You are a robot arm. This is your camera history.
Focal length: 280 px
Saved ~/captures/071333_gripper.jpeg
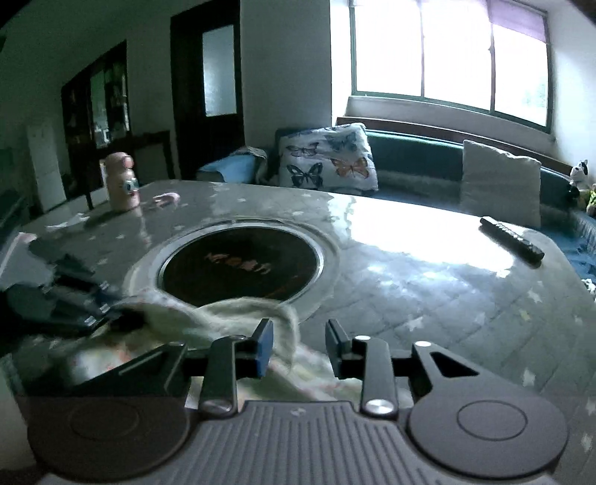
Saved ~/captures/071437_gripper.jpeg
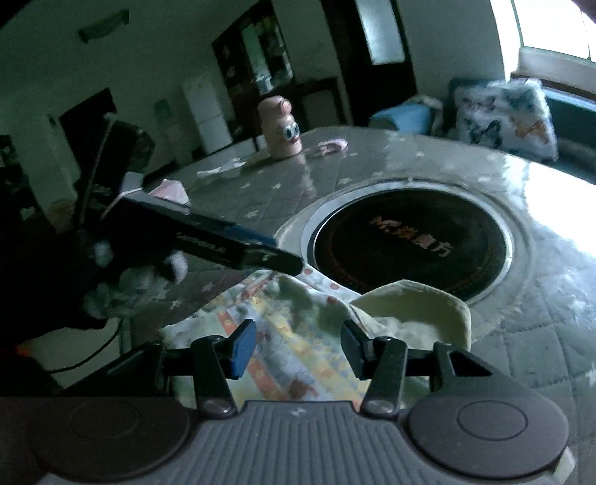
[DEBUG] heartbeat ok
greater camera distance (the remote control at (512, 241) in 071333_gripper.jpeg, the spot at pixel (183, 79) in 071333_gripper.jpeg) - The spot at pixel (183, 79) in 071333_gripper.jpeg
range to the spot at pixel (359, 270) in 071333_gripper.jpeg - 370 mm
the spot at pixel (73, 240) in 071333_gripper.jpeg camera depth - 486 mm
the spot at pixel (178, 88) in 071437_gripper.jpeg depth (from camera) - 3405 mm
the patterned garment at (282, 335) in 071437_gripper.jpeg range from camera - 214 mm
